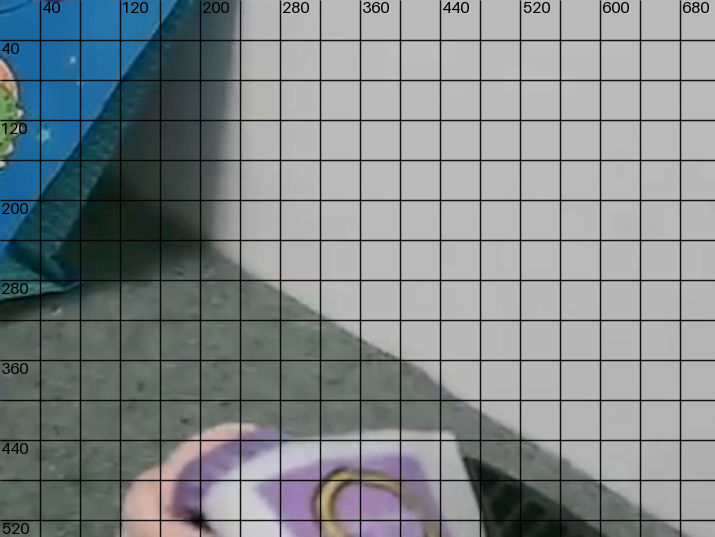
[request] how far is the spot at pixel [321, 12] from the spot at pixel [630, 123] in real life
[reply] 7.8 inches
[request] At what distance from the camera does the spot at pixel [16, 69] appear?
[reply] 24.6 inches
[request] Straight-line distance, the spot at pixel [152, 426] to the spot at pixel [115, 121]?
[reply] 7.2 inches
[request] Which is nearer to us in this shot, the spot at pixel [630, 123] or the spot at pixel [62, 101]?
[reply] the spot at pixel [630, 123]
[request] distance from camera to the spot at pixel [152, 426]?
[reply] 21.2 inches
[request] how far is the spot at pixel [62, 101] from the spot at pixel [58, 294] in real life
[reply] 4.5 inches
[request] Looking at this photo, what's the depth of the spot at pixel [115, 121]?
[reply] 23.9 inches
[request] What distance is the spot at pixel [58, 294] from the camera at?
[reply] 24.5 inches
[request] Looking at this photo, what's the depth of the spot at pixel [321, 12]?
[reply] 22.3 inches
